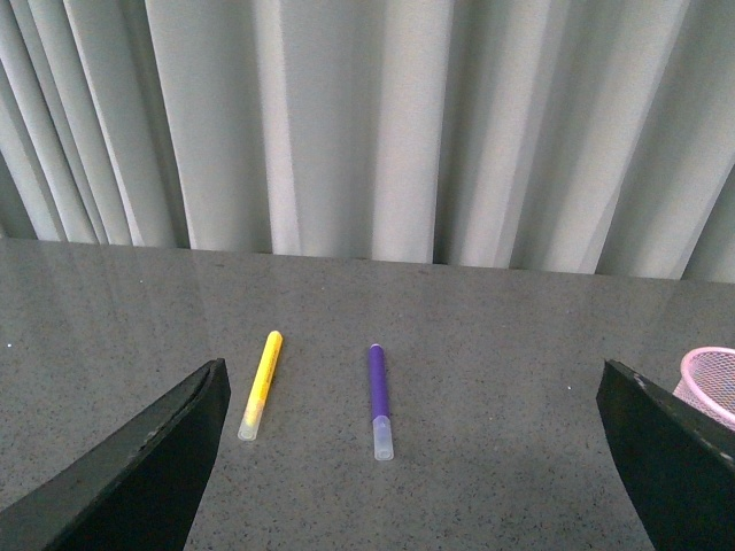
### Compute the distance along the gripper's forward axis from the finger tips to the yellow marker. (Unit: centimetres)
24.7

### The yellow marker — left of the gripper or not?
yes

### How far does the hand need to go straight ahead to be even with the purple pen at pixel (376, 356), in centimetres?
29.2

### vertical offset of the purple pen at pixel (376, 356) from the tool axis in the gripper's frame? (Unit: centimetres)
down: 23.2

